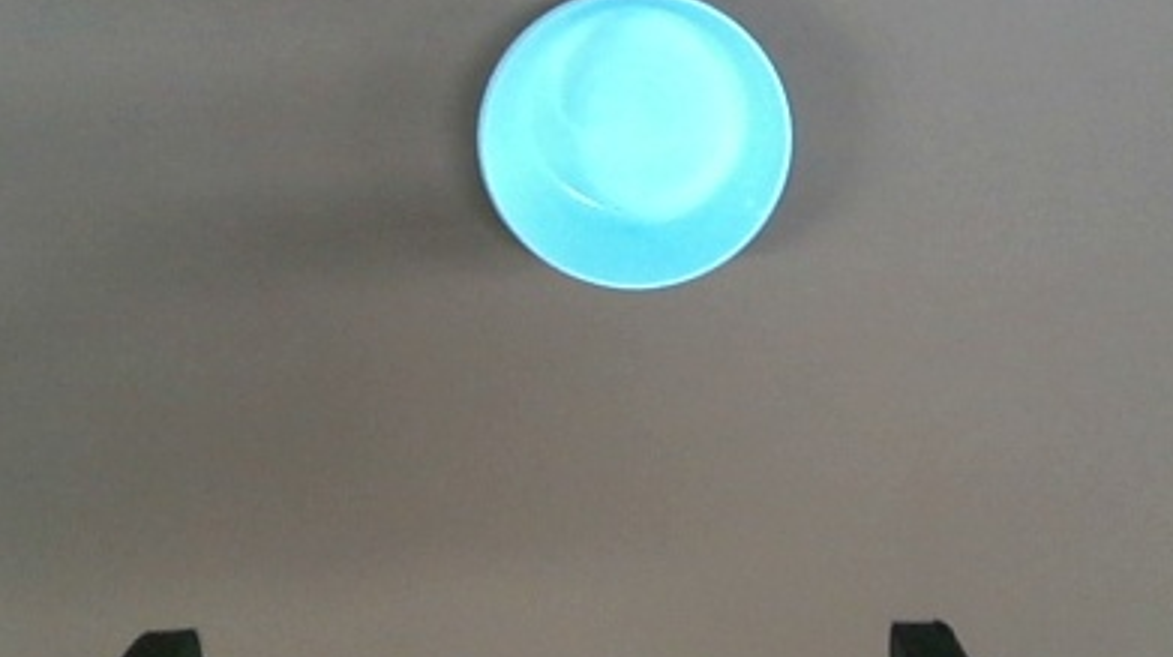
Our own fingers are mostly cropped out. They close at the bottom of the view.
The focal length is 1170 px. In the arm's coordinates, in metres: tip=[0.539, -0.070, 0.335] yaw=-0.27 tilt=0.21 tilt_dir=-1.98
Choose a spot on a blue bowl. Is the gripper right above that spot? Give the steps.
Blue bowl: pixel (634, 139)
Going straight down, the gripper lands at: (614, 100)
Offset right in the picture: about 0.008 m
Offset up in the picture: about -0.018 m
Picture right, in the arm's axes = (cos(yaw), sin(yaw)) = (cos(-0.27), sin(-0.27)) = (0.964, -0.267)
Picture up, in the arm's axes = (-sin(yaw), cos(yaw)) = (0.267, 0.964)
Move = offset right * picture right + offset up * picture up = 0.008 * (0.964, -0.267) + (-0.018) * (0.267, 0.964) = (0.003, -0.019) m
Target = tip + move = (0.539, -0.070) + (0.003, -0.019) = (0.542, -0.089) m
Distance to move = sqrt(0.003^2 + (-0.019)^2) = 0.019 m
Lined up (within 0.02 m)? 0.019 < 0.02, so yes
